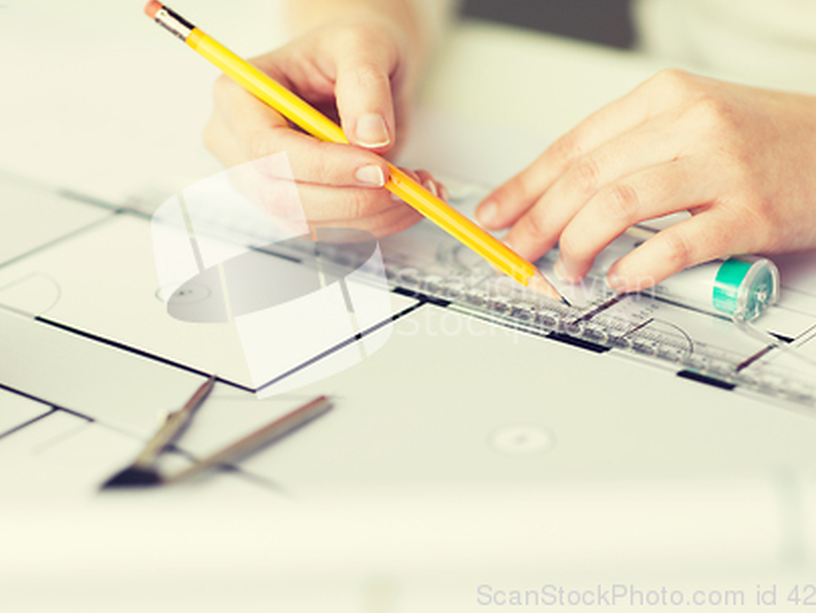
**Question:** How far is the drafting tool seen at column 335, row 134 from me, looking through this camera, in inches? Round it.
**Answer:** Close to 19 inches.

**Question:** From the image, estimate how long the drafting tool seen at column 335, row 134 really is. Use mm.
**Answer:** Estimated 175 millimetres.

